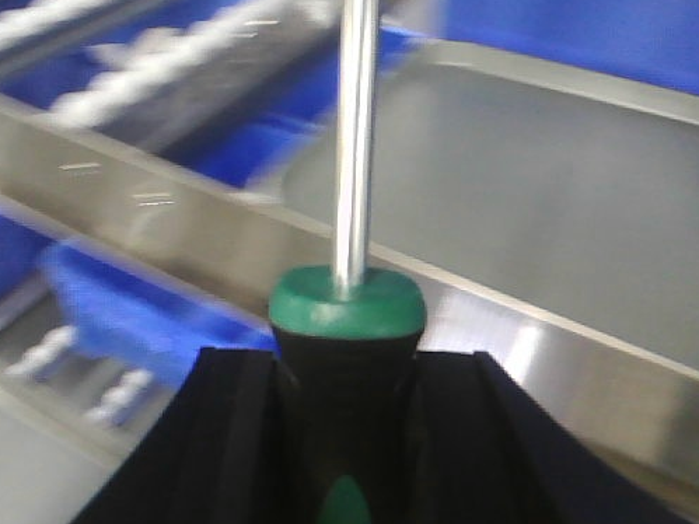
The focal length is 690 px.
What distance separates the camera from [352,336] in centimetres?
9.8

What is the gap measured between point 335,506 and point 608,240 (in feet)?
1.030

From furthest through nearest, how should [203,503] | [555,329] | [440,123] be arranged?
[440,123]
[555,329]
[203,503]

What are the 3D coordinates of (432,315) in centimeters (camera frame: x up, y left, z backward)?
(-2.5, -3.8, -31.7)

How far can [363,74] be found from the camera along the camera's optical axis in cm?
9.7

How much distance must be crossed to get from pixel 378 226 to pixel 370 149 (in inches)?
11.40

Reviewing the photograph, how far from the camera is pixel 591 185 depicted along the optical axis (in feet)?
1.341

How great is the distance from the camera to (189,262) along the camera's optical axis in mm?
402

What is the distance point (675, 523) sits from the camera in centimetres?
7.3

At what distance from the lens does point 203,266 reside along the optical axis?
1.308 ft

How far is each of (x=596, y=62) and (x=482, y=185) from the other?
0.154m

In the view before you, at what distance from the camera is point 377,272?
110 millimetres

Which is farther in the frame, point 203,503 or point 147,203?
point 147,203

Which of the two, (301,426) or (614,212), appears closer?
(301,426)

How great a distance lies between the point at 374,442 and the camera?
101 mm

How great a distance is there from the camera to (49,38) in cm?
57.5

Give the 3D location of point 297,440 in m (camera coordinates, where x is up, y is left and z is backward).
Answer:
(-0.025, 0.007, -0.101)

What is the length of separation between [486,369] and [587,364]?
7.79 inches

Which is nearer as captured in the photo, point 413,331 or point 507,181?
point 413,331

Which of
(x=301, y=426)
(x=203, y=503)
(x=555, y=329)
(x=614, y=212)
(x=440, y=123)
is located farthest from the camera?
(x=440, y=123)

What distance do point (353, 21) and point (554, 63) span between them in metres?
0.431

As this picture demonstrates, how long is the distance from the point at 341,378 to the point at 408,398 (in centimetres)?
1.1

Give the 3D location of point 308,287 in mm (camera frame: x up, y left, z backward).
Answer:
(-4, 6, -105)
